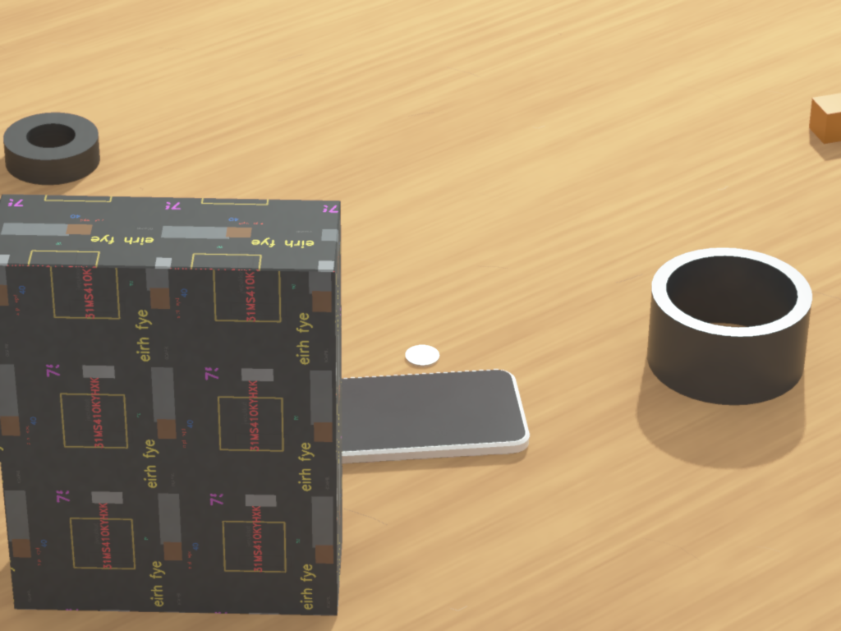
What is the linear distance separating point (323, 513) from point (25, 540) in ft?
0.495

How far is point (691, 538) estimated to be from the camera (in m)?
1.405

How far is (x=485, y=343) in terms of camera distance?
5.101ft

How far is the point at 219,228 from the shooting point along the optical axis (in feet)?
4.133

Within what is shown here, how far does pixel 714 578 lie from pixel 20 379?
0.378m

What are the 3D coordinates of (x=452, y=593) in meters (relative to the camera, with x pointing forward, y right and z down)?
(1.365, 0.016, 0.144)

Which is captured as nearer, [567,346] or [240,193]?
[567,346]

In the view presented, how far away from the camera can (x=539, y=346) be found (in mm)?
1553

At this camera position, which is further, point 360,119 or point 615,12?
point 615,12

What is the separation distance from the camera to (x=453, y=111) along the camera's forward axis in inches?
70.23

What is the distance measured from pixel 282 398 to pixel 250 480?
2.06 inches

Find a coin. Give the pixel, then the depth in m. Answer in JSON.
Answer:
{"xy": [422, 356], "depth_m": 1.539}

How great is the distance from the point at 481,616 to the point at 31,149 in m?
0.517

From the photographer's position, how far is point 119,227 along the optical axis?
126.0cm

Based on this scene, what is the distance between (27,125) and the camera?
1723 millimetres

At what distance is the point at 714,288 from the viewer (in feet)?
5.122

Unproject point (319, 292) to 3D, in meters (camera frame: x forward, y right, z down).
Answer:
(1.238, -0.047, -0.011)

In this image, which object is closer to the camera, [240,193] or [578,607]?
[578,607]
